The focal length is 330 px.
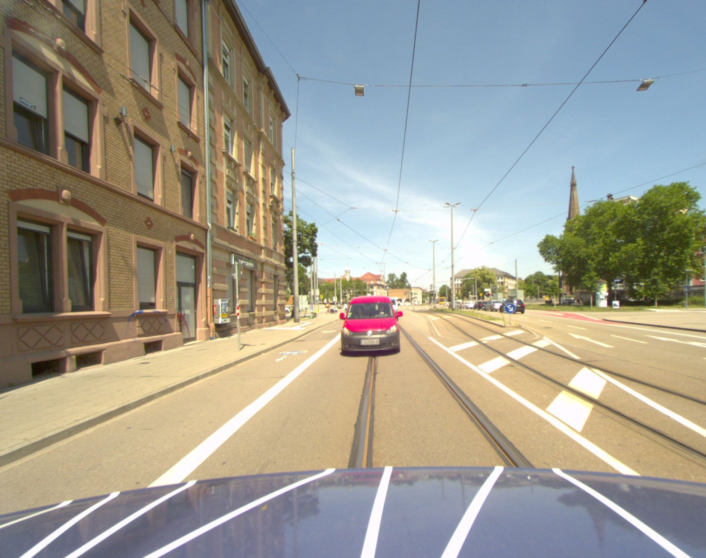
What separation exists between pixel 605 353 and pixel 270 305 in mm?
17344

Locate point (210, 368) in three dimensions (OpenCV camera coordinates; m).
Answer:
(-3.60, 2.33, 8.73)

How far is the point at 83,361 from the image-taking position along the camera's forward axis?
8664 millimetres

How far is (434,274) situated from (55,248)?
61.2m

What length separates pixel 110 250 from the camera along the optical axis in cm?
938

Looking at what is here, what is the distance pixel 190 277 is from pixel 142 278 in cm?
266

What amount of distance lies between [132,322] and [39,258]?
266 centimetres

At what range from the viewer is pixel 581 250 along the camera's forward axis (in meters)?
55.7

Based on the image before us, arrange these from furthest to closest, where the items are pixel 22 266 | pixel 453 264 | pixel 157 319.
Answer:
pixel 453 264 → pixel 157 319 → pixel 22 266

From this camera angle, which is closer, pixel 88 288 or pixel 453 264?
pixel 88 288

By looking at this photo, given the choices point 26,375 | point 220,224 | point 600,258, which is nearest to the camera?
point 26,375

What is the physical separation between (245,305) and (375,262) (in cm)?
1783

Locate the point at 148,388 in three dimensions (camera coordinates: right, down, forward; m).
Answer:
(-4.03, 2.22, 6.91)

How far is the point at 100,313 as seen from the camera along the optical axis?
8853 mm

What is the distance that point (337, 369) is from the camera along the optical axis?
8266 millimetres

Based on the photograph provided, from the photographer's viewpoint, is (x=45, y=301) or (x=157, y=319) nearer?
(x=45, y=301)

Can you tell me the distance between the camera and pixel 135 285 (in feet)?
34.0

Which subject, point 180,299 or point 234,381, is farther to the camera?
point 180,299

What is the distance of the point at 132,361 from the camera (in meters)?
9.66

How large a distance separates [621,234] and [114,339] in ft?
242

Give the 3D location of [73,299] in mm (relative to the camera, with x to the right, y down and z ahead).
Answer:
(-6504, 537, 8514)

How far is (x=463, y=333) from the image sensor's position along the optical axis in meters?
15.1

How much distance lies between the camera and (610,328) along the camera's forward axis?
52.3ft
